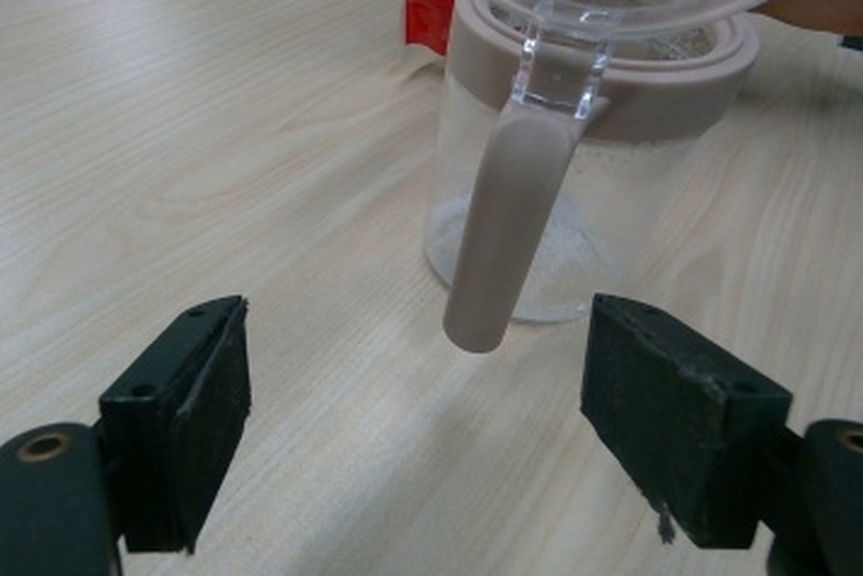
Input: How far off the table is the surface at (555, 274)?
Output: roughly 1.1 in
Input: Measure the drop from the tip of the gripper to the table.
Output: roughly 2.4 in
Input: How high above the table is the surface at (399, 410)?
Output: roughly 0.0 in
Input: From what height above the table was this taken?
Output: roughly 5.9 in
